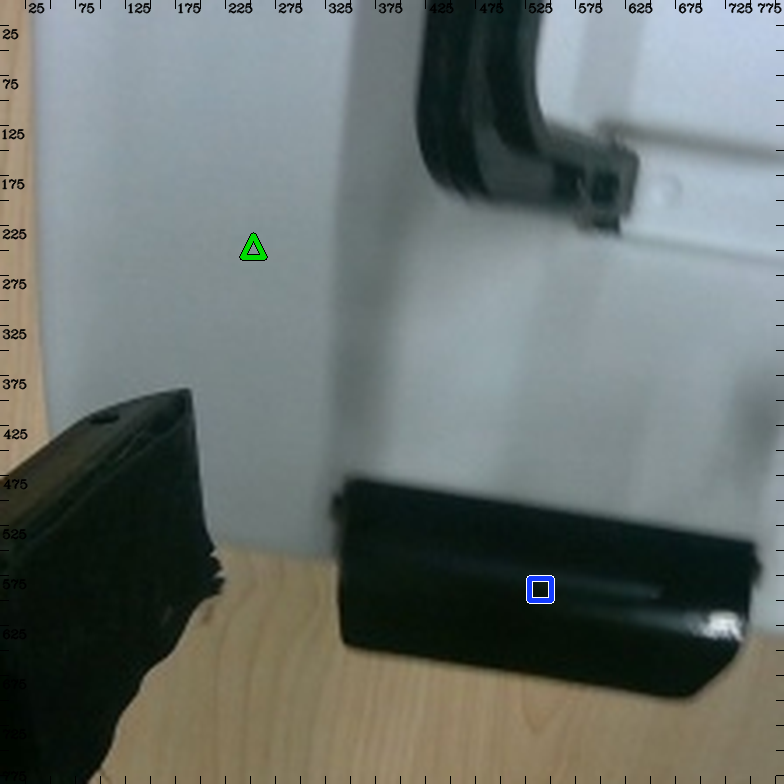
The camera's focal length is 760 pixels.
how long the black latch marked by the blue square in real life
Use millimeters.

It comes to about 68 mm.

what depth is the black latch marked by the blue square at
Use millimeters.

Roughly 124 mm from the viewpoint.

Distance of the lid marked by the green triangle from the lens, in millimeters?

Around 118 mm.

